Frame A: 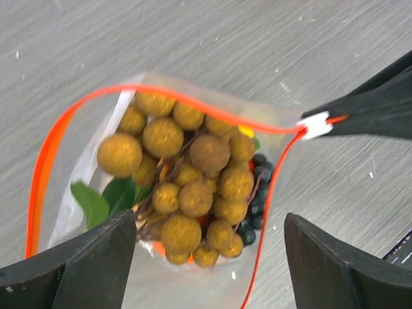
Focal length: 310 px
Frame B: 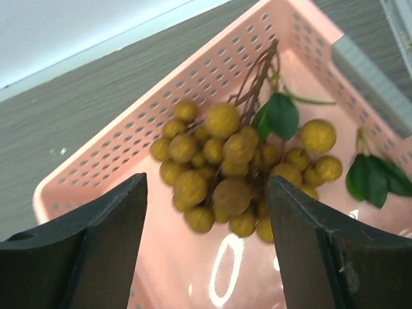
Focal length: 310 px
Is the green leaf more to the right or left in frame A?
left
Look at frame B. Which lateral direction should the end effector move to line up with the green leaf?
right
